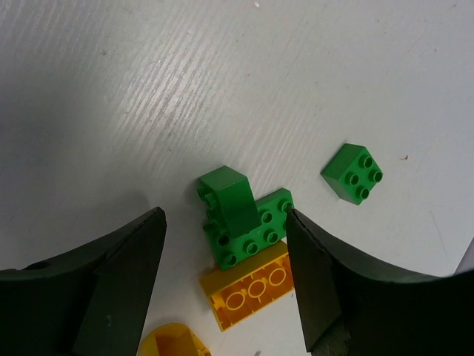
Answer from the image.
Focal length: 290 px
Suppose the picture is spun 180°: on which side of the green lego seen at (352, 172) does the small green brick seen at (224, 189) land, left or right?
Answer: right
To bring the green lego seen at (352, 172) into the middle of the view after focusing on the small green brick seen at (224, 189), should I tell the operator to pan left or right?
Answer: right
